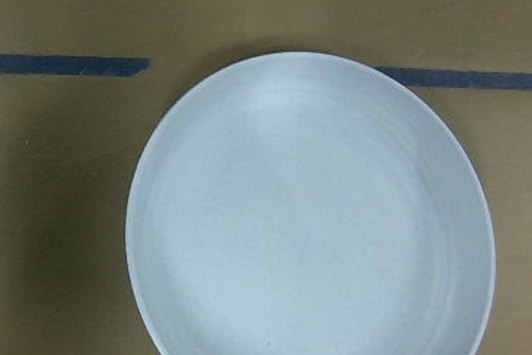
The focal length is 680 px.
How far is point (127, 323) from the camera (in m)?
0.389
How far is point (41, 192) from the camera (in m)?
0.361
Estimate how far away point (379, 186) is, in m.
0.387
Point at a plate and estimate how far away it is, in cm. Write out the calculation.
Location: (310, 221)
Edges: (139, 306), (482, 189)
Apparent size = √((482 - 139)² + (306 - 189)²) = 362 px
True size ≈ 19.9 cm
Distance = focal length · true size / apparent size = 680 · 19.9 / 362 = 37.4 cm
